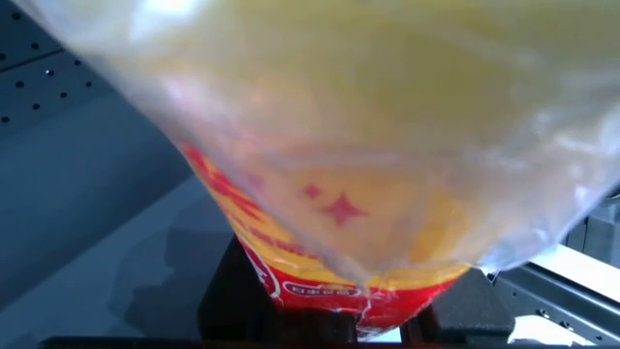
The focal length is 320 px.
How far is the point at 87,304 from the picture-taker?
0.531 ft

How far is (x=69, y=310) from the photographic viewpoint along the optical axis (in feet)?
0.515

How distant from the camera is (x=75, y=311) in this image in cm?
15.8
